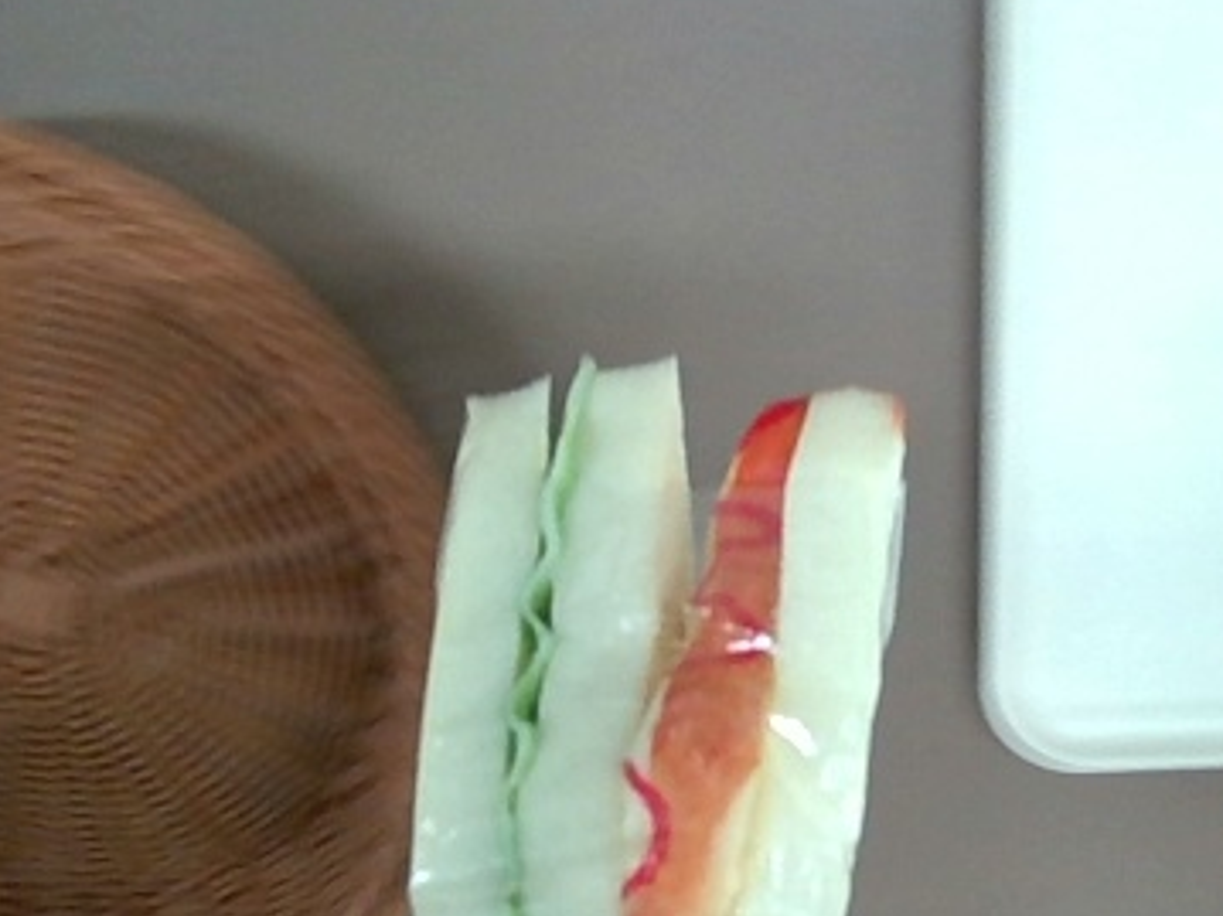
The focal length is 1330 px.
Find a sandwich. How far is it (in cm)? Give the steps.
Location: (580, 863)
Endpoints: (413, 847), (847, 896)
Span in pixels = √((847 − 413)² + (896 − 847)²) = 437 px
Real span ≈ 4.3 cm
Distance = focal length × real span ÷ span in pixels = 1330 × 4.3 ÷ 437 = 13.1 cm
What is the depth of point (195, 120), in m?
0.377
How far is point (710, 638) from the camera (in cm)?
13.6
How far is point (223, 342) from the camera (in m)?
0.385
